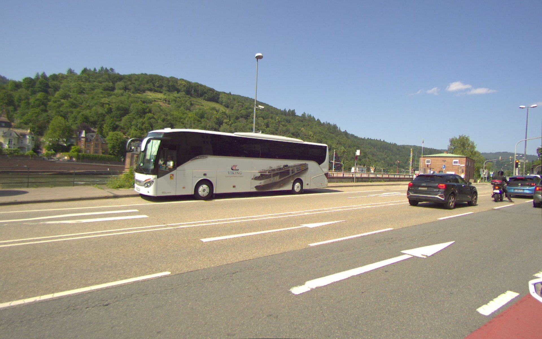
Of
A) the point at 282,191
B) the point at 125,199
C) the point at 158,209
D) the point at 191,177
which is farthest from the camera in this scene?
the point at 282,191

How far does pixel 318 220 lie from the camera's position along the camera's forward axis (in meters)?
8.23

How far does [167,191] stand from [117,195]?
2653 millimetres

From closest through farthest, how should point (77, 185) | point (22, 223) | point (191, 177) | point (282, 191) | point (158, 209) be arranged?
point (22, 223), point (158, 209), point (191, 177), point (77, 185), point (282, 191)

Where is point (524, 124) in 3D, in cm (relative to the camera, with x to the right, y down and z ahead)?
(3268, -586, 3615)

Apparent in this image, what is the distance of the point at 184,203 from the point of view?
11.7 m

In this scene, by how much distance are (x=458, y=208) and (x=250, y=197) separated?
9.48m

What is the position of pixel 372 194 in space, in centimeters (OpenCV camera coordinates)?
(631, 141, 1766)

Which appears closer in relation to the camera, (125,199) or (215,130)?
(125,199)

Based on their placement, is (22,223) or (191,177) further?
(191,177)

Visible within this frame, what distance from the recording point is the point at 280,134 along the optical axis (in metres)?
17.8

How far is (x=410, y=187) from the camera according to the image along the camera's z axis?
12769 millimetres

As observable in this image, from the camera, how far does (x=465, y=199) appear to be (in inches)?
532

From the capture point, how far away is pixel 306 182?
19.5 m

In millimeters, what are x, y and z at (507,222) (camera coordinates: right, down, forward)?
(7046, 1458, 8346)

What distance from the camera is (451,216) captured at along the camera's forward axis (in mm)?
9428

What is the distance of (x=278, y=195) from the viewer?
16.0 meters

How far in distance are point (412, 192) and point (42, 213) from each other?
14033 mm

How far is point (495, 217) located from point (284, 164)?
11.2 m

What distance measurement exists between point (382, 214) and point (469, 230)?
282cm

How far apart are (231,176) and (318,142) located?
25.3 feet

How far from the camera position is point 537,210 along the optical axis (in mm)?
11285

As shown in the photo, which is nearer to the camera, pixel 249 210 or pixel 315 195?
pixel 249 210
